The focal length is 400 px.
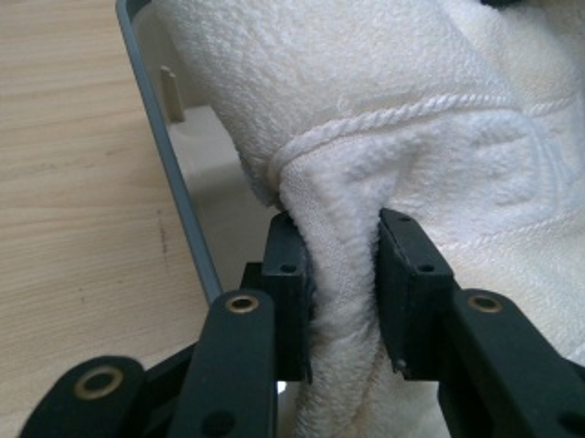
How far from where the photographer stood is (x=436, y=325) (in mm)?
77

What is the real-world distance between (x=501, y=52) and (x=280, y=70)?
0.100 m

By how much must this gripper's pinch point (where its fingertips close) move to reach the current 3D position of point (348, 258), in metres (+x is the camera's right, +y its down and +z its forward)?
(0.001, 0.001, -0.022)

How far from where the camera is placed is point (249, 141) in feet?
0.302

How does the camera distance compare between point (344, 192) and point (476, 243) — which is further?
point (476, 243)

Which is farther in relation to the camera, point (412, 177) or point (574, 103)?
point (574, 103)

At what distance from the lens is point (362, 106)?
0.092 metres

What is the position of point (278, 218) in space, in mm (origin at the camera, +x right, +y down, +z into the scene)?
(-3, 0, 101)

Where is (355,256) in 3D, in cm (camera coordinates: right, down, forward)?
(1.5, 0.9, 9.1)

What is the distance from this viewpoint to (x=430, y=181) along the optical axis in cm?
10.4

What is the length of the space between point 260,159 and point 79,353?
148 millimetres

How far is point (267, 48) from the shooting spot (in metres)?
0.087

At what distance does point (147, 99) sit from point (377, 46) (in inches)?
3.94

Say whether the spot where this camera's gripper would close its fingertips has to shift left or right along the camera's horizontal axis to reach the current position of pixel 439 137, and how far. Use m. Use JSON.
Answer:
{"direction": "right", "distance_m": 0.026}

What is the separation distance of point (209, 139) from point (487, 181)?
0.633ft

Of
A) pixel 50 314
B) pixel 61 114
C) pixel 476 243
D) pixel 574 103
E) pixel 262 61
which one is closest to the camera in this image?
pixel 262 61

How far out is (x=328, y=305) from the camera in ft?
0.299

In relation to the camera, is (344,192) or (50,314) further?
(50,314)

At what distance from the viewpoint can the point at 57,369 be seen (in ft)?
0.585

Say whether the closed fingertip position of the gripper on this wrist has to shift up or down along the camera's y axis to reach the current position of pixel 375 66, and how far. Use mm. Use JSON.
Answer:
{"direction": "up", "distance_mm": 44}

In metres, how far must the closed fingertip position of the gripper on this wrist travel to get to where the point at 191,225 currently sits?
0.045

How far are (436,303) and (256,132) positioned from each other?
5.3cm

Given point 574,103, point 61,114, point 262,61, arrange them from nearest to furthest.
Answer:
point 262,61
point 574,103
point 61,114

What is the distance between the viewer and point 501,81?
0.392 feet

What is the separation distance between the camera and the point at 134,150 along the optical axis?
0.844 feet

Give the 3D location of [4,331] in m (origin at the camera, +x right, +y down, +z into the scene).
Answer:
(-0.134, 0.052, 0.186)

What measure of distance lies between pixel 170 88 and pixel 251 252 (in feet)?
0.385
